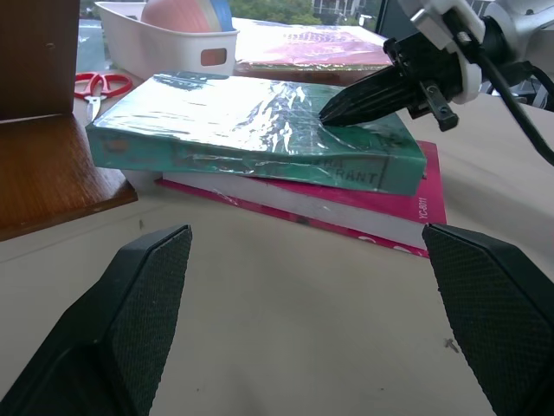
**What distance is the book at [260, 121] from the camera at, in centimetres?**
26.5

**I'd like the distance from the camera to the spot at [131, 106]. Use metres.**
0.263

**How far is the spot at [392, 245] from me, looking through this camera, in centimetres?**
23.4

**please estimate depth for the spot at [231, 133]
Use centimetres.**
24.4

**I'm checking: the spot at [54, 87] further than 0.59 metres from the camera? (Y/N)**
N

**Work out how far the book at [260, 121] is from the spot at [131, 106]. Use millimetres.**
101

